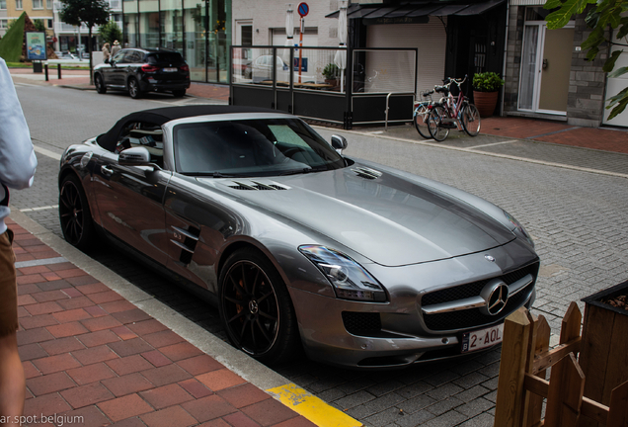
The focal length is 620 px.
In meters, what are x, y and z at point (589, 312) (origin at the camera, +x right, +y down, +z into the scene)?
(1.12, 0.40, 2.53)

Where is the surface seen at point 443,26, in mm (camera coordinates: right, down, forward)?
(4100, -5909, 19672)

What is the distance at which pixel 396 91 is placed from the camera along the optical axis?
16.4 m

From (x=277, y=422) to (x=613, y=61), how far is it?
2.07m

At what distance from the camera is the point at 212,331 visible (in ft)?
13.8

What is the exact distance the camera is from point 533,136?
1442cm

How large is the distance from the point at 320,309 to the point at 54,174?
7327 millimetres

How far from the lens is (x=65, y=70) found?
42.5 m

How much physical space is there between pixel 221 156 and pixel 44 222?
3085 mm

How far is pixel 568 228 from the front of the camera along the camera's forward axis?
6.77 meters

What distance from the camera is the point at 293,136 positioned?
5133 millimetres

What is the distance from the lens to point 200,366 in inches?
130

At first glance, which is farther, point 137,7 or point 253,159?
point 137,7

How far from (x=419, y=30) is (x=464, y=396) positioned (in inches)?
743

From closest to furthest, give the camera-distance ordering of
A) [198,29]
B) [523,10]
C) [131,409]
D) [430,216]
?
1. [131,409]
2. [430,216]
3. [523,10]
4. [198,29]

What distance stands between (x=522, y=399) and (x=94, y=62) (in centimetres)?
4741

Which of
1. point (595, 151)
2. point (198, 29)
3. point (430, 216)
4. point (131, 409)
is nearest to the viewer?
point (131, 409)

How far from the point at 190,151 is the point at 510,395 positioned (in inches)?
119

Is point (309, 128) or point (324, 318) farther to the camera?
point (309, 128)

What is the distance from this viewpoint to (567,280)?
16.9 ft

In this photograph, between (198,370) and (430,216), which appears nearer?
(198,370)

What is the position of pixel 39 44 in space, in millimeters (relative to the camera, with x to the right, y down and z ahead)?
(-1330, -814, 3012)

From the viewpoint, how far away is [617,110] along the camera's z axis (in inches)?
94.0
